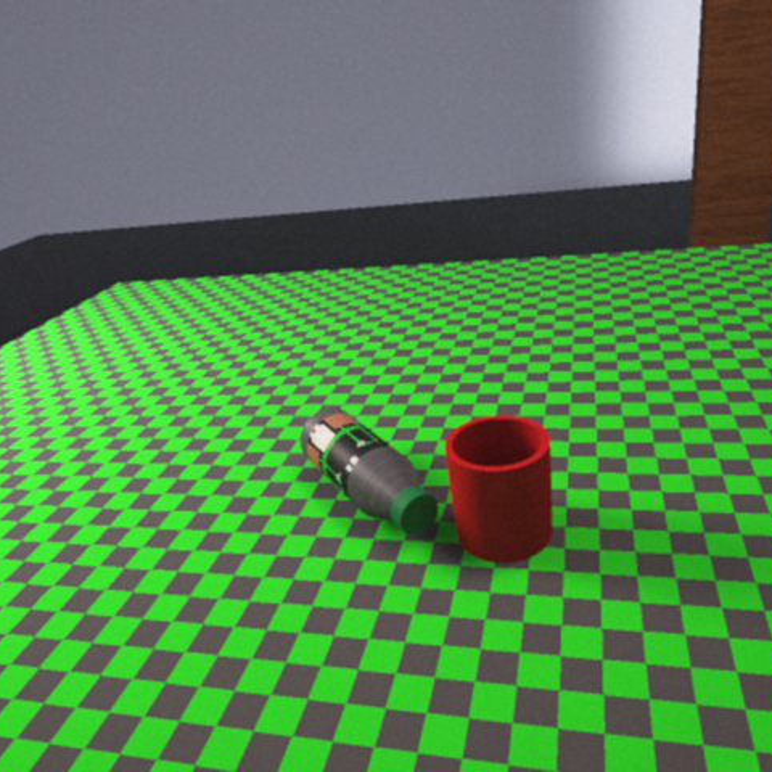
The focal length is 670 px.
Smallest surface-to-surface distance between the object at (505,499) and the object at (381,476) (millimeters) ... 10
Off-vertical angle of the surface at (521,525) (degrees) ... 1
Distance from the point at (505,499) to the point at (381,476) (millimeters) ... 95
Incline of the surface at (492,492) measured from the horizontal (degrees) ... 90
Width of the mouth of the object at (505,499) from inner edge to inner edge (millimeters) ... 58
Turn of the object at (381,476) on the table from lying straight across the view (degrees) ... 60
